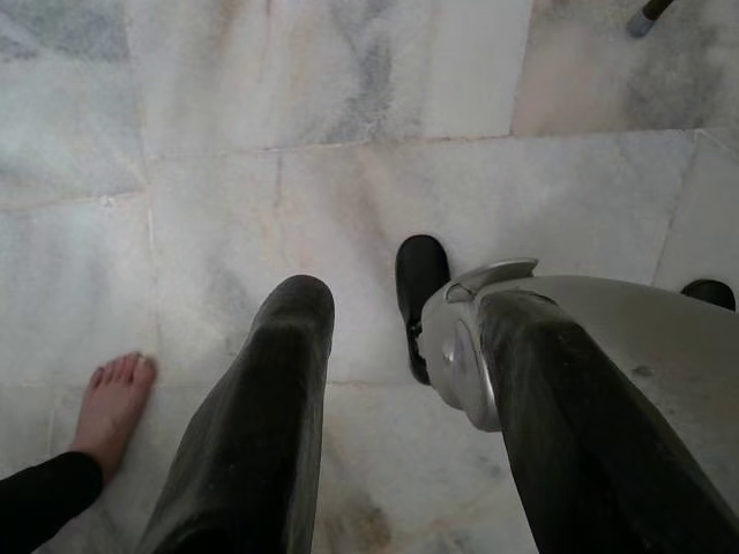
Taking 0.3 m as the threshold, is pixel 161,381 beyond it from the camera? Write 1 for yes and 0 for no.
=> 1
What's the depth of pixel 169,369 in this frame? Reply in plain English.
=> I'd estimate 0.653 m.
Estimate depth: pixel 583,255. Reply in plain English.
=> About 0.596 m.
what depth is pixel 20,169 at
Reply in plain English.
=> Its depth is about 0.652 m.
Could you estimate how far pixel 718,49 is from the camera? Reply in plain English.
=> 0.570 m.
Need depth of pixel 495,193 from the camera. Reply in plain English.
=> 0.600 m.
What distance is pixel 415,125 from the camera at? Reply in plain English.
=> Around 0.602 m.
